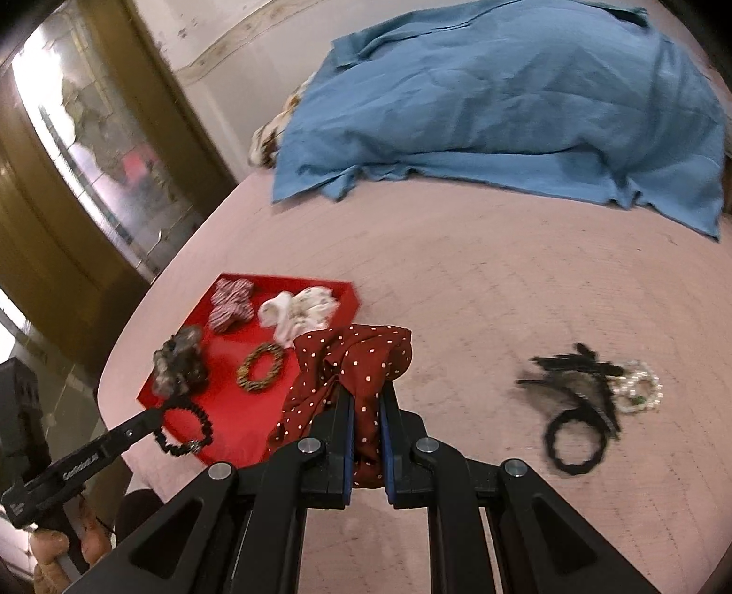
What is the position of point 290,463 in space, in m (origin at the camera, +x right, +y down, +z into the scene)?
(-0.020, 0.045, 0.066)

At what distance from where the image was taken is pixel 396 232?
401 millimetres

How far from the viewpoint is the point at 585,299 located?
0.241 m

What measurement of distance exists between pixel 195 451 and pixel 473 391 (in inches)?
10.05

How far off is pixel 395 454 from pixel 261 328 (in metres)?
0.304

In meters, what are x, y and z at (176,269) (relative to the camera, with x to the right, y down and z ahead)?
(-0.455, -0.072, 0.585)

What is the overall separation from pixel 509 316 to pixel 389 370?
0.200 meters

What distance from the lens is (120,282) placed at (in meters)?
0.745

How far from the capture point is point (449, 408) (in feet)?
0.731

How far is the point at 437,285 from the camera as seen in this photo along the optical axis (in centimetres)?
31.5

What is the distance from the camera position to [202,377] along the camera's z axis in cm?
28.8

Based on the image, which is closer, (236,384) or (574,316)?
(574,316)

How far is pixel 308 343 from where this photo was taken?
135 millimetres

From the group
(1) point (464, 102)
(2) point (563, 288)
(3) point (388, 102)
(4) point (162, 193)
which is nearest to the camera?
(2) point (563, 288)

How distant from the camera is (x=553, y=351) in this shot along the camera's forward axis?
0.222 m

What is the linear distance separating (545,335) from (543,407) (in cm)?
7.3

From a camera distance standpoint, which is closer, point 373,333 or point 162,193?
point 373,333

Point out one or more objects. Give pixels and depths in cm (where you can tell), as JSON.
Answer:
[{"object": "pearl bracelet", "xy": [641, 386]}, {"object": "blue cloth", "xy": [507, 96], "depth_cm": 33.5}, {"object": "pink bed cover", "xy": [507, 280], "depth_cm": 29.0}, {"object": "dark red polka-dot scrunchie", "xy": [353, 359], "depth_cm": 11.1}, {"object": "black hair tie", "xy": [575, 437]}]
